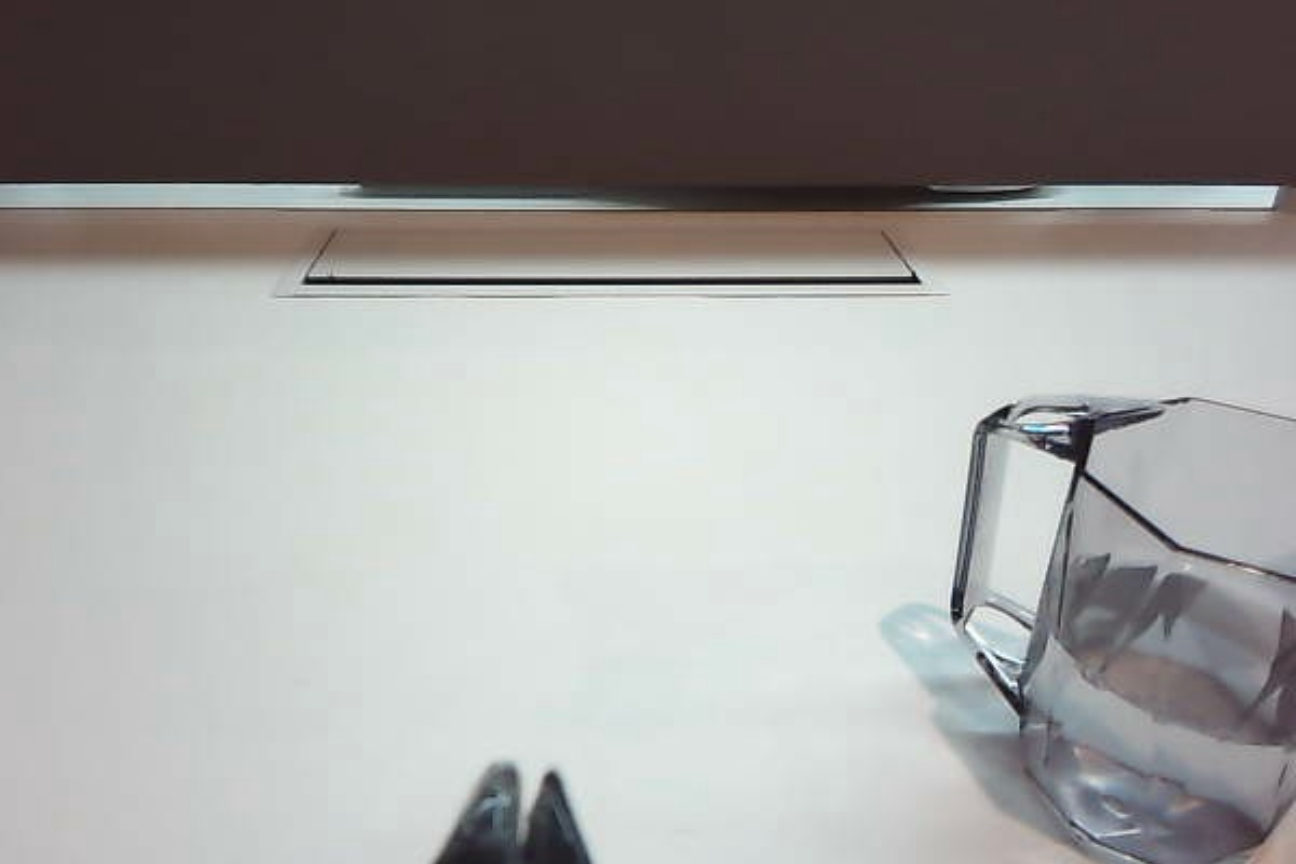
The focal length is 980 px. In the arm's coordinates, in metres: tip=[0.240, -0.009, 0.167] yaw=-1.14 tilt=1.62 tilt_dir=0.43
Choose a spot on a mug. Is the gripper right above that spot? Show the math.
Mug: pixel (1156, 633)
Where the gripper would land: below the image
Error right in the image: about 0.128 m
Error up in the image: about 0.112 m
Image right, in the arm's axes = (cos(yaw), sin(yaw)) = (cos(-1.14), sin(-1.14)) = (0.418, -0.909)
Image up, in the arm's axes = (-sin(yaw), cos(yaw)) = (0.909, 0.418)
Move = error right * image right + error up * image up = 0.128 * (0.418, -0.909) + 0.112 * (0.909, 0.418) = (0.155, -0.070) m
New position = tip + move = (0.240, -0.009) + (0.155, -0.070) = (0.395, -0.079) m
Length of the move = sqrt(0.155^2 + (-0.070)^2) = 0.170 m
Lined up (within 0.02 m)? 0.170 >= 0.02, so no
